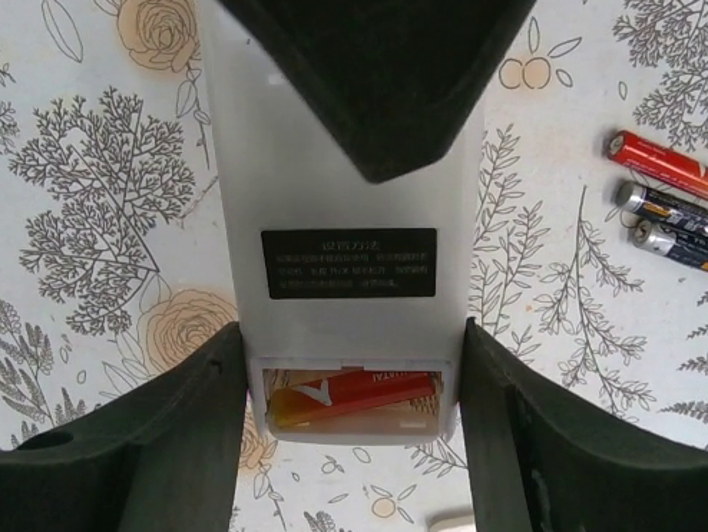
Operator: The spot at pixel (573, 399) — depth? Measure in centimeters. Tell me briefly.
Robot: It's roughly 9.4 cm from the lens.
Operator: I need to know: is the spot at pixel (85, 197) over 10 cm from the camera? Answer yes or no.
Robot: yes
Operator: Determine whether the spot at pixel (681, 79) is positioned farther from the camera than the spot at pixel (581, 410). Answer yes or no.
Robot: yes
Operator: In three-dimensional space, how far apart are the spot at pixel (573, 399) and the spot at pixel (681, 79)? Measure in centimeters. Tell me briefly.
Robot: ~13.4 cm
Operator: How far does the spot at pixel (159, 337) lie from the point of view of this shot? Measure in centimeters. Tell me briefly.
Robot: 20.3 cm, roughly.
